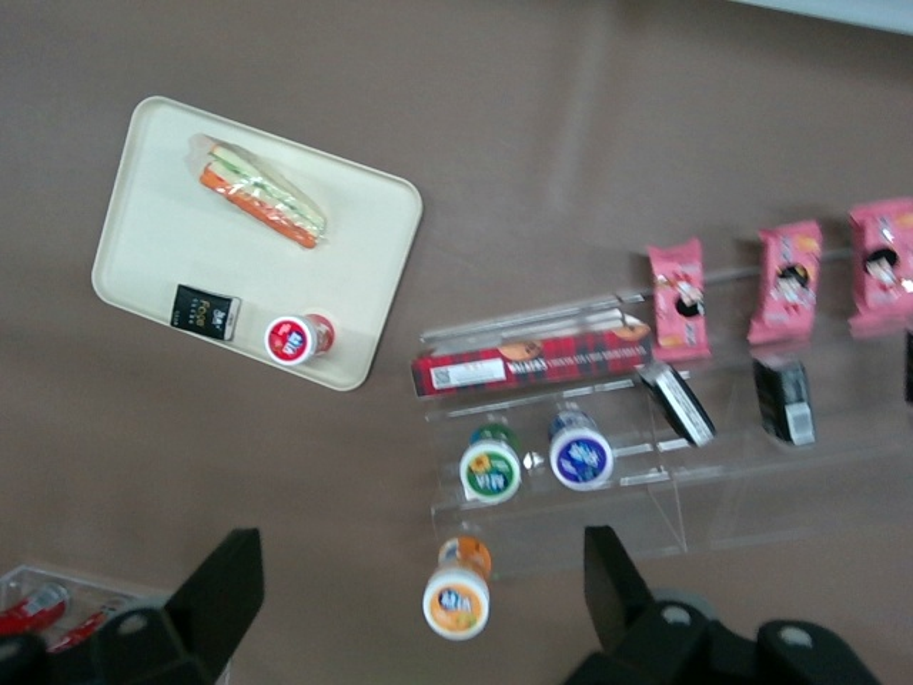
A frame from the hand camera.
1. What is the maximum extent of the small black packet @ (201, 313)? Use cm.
Maybe 7.6cm.
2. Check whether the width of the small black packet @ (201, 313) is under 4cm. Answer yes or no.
no
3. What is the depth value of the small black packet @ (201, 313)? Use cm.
I'd estimate 66.3cm.
